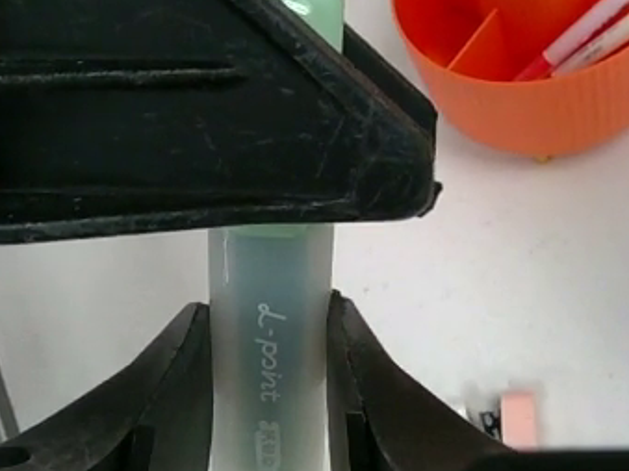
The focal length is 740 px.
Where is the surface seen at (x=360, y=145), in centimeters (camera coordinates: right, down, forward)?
(0.7, -1.4, 11.3)

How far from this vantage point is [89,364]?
0.488 m

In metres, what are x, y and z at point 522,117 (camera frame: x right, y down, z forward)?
(0.105, -0.059, 0.371)

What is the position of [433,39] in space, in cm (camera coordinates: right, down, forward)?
(6.9, -11.4, 42.5)

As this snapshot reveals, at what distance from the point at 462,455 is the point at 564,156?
38.0 cm

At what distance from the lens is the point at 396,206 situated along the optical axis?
117 mm

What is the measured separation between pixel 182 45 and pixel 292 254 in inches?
1.68

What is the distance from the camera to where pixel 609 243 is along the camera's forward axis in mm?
393

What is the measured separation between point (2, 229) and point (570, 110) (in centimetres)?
31.0

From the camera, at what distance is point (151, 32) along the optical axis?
10.8cm

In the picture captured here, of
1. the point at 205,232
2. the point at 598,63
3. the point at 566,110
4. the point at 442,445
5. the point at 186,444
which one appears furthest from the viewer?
the point at 205,232

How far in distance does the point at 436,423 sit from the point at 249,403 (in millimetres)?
67

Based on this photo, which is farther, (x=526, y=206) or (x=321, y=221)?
(x=526, y=206)

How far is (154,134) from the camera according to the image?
0.113m

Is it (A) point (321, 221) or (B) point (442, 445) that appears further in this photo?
(A) point (321, 221)

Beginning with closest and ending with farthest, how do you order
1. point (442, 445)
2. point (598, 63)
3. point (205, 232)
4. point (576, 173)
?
point (442, 445) < point (598, 63) < point (576, 173) < point (205, 232)

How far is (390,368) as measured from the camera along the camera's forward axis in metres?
0.104

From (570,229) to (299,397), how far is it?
11.72 inches

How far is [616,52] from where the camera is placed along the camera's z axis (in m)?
0.352

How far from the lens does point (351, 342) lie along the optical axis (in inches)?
4.53

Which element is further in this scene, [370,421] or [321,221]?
[321,221]

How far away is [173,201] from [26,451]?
1.93 inches

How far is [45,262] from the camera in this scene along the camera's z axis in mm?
540
